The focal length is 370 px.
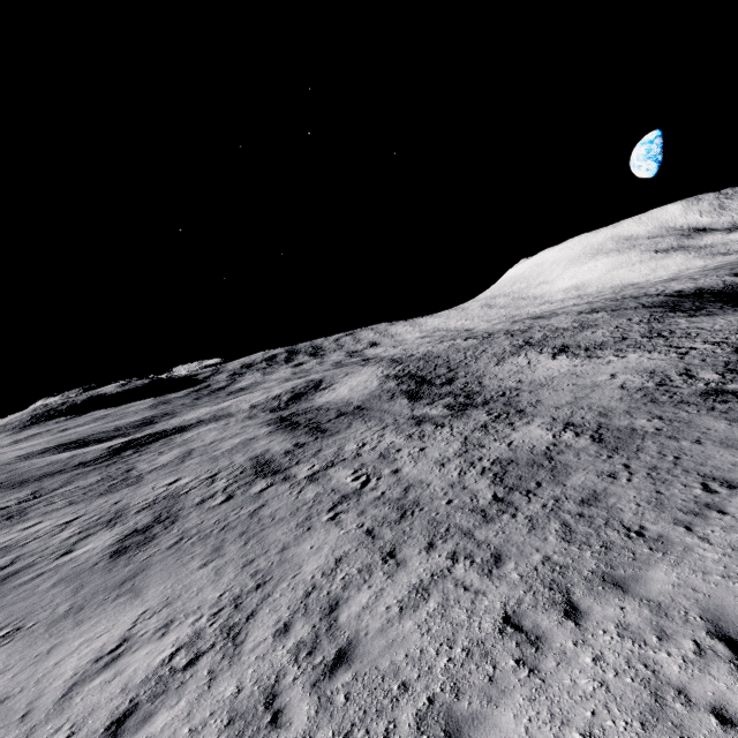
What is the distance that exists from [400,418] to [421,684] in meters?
24.7

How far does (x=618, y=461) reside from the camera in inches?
512

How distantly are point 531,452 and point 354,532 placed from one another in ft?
28.3

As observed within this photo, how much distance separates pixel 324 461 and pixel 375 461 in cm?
374

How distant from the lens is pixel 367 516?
1318cm

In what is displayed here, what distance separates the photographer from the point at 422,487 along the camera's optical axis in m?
14.8

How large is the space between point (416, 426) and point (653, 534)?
59.2 feet

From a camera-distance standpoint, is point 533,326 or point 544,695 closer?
point 544,695

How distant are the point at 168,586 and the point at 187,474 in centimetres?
1624

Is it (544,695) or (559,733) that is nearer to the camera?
(559,733)

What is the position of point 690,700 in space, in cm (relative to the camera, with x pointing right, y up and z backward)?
(381, -393, -438)

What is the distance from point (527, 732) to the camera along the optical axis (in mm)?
4512

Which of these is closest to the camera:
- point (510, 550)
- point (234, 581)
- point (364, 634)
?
point (364, 634)

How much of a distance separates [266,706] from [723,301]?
7792cm

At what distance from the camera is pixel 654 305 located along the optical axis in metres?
63.0

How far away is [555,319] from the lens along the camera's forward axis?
72.5m

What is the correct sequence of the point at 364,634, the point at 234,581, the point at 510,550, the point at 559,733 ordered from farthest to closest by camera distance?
the point at 234,581 → the point at 510,550 → the point at 364,634 → the point at 559,733

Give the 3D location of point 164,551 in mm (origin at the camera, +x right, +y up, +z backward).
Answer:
(-8017, -7159, -14453)

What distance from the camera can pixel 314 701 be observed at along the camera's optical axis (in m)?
5.84

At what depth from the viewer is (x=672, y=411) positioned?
1792 centimetres

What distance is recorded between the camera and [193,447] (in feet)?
115

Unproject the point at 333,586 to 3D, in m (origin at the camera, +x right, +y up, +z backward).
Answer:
(-0.88, -5.42, -9.20)

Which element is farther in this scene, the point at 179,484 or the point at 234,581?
the point at 179,484
